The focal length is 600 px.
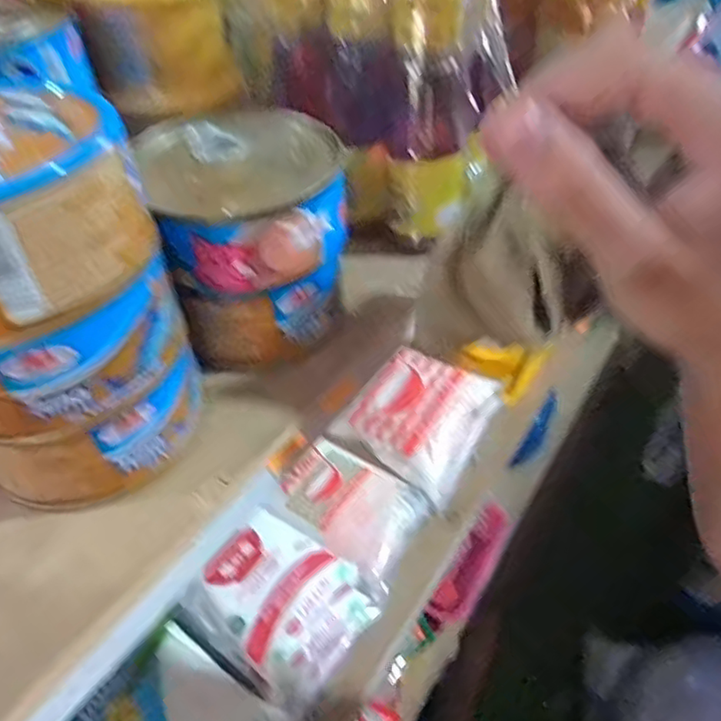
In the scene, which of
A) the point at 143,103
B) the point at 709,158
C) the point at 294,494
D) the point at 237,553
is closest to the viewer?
the point at 709,158

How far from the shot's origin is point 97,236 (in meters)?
0.16

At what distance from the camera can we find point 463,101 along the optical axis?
28.4 centimetres

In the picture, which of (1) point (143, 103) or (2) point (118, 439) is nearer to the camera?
(2) point (118, 439)

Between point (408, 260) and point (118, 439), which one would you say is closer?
point (118, 439)

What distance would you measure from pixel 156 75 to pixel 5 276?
0.719ft

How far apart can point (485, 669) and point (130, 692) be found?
0.92 m

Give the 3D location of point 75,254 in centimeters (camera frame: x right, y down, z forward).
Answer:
(-7.5, -2.8, 16.0)

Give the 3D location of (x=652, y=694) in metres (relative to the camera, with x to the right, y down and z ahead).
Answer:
(0.534, 0.612, 1.092)

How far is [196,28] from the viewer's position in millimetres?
316

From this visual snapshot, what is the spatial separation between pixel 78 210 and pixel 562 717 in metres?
1.29

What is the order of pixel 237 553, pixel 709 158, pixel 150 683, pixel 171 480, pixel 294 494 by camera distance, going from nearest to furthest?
pixel 709 158 → pixel 171 480 → pixel 150 683 → pixel 237 553 → pixel 294 494

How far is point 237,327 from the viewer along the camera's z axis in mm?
245

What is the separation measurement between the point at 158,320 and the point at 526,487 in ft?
3.63

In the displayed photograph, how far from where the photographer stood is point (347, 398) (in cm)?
28.4

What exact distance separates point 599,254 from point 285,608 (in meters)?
0.43

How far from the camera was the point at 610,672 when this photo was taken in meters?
1.13

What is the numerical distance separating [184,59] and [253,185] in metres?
0.13

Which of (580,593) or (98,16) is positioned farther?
(580,593)

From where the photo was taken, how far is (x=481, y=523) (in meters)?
1.08

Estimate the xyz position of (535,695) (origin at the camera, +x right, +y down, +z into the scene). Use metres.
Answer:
(0.337, 0.646, 1.152)

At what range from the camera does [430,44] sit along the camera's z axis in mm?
263

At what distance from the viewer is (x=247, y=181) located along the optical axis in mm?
239
